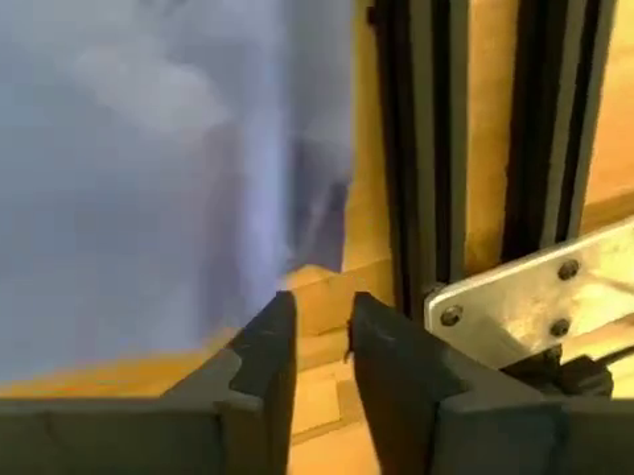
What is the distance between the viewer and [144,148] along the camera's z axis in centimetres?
12.9

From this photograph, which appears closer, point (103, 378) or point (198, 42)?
point (198, 42)

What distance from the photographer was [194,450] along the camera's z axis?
0.108ft

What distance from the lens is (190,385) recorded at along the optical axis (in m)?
0.059

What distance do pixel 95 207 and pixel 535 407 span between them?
129mm

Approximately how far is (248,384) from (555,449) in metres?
0.037

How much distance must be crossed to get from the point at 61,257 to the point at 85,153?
3.5 cm

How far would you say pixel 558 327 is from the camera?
0.643ft

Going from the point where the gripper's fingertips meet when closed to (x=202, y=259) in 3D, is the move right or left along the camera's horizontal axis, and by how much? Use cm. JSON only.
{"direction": "left", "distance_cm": 4.3}

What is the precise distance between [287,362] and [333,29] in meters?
0.106

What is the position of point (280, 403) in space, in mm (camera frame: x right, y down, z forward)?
(-6, 26, 68)

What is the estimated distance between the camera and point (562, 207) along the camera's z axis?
175 millimetres

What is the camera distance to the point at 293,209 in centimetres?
15.4

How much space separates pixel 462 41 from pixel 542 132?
52mm

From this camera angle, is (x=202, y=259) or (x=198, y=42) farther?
(x=202, y=259)

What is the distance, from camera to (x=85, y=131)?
0.121m

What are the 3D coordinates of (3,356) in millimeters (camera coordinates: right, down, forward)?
(-107, 41, 137)

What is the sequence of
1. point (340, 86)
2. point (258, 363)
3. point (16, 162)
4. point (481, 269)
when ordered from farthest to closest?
point (481, 269)
point (340, 86)
point (16, 162)
point (258, 363)

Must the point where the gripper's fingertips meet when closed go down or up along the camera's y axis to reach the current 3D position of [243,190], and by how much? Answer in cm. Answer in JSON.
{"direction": "up", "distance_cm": 3.5}

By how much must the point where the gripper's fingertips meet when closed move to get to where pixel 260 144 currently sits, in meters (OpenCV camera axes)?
(-0.021, -0.050, 0.031)

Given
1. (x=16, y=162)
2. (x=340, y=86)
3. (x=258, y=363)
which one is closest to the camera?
(x=258, y=363)

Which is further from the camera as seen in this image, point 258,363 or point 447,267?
point 447,267

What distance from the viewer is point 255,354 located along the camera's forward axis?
0.070 m

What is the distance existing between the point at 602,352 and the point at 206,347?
21.9 cm

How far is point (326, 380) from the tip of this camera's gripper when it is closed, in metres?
0.095

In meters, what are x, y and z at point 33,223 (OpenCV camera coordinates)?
(-0.088, -0.004, 0.126)

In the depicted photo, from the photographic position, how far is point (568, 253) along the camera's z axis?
18.0 centimetres
